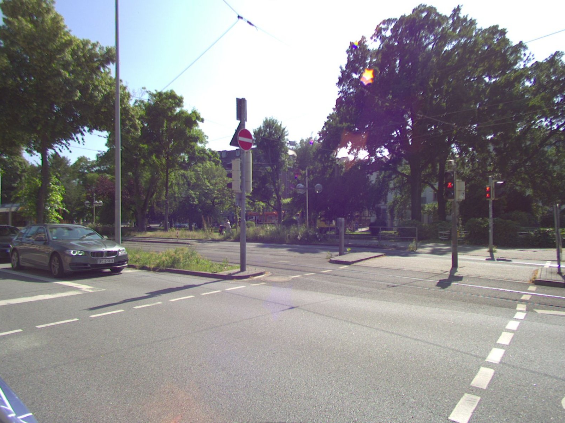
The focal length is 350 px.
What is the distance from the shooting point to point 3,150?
24.3m

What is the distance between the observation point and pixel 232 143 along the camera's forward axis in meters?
9.57

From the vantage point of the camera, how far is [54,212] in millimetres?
19266

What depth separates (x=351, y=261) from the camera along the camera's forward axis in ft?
38.5

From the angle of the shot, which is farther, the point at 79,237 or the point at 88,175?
the point at 88,175

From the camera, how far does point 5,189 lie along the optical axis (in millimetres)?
64406

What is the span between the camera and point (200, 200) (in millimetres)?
65976

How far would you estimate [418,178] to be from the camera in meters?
34.7

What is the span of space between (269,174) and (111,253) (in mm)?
47342

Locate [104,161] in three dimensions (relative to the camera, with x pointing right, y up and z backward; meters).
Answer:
(-35.71, 9.74, -69.89)

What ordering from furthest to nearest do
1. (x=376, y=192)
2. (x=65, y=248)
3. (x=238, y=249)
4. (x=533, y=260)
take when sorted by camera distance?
(x=376, y=192) → (x=238, y=249) → (x=533, y=260) → (x=65, y=248)

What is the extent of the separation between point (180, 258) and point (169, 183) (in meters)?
24.3

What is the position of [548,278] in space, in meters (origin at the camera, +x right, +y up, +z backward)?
(5.92, -1.46, -7.96)

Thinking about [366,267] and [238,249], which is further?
[238,249]

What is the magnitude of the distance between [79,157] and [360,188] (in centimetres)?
6383

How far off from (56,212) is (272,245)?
12177 mm

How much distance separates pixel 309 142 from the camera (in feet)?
170

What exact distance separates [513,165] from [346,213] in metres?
19.1

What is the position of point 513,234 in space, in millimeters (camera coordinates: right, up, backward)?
(11470, -1125, -17755)

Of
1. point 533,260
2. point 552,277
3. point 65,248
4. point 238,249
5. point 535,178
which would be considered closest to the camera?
point 552,277

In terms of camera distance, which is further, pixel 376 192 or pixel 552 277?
pixel 376 192

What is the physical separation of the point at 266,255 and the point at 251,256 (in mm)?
766

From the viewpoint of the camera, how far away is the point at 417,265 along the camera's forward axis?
35.5 ft
